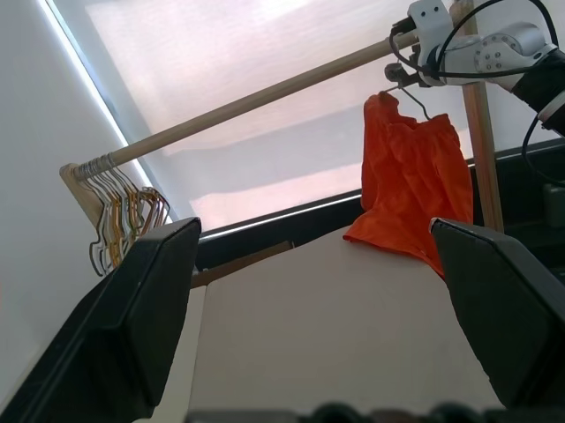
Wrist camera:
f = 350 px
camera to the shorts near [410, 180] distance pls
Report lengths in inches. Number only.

23.4

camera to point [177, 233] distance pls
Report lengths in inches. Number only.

3.4

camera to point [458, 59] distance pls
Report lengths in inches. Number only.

16.4

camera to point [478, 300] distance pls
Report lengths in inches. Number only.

3.3

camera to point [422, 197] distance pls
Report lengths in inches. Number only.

23.0

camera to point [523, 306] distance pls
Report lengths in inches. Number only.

2.6

